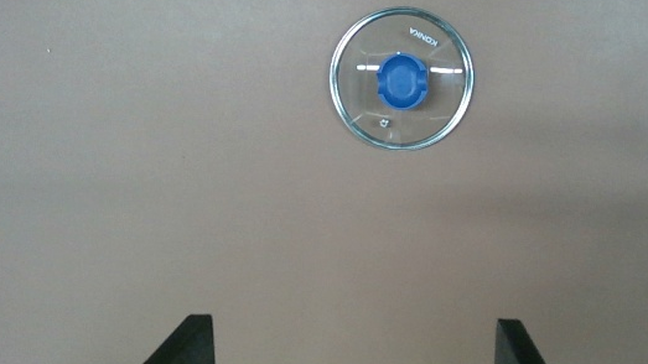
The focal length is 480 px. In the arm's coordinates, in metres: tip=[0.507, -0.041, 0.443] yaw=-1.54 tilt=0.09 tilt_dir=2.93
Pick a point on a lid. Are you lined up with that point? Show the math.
Lid: at (403, 79)
Where the gripper would land: (385, 150)
Error right in the image ≈ 0.023 m
Error up in the image ≈ 0.087 m
Image right, in the arm's axes = (cos(yaw), sin(yaw)) = (cos(-1.54), sin(-1.54)) = (0.031, -1.000)
Image up, in the arm's axes = (-sin(yaw), cos(yaw)) = (1.000, 0.031)
Move = error right × image right + error up × image up = 0.023 × (0.031, -1.000) + 0.087 × (1.000, 0.031) = (0.088, -0.020) m
Goal = tip + move = (0.507, -0.041) + (0.088, -0.020) = (0.595, -0.061) m
Length of the move = √(0.088² + (-0.020)²) = 0.090 m
Lined up (within 0.02 m)? 0.090 ≥ 0.02, so no
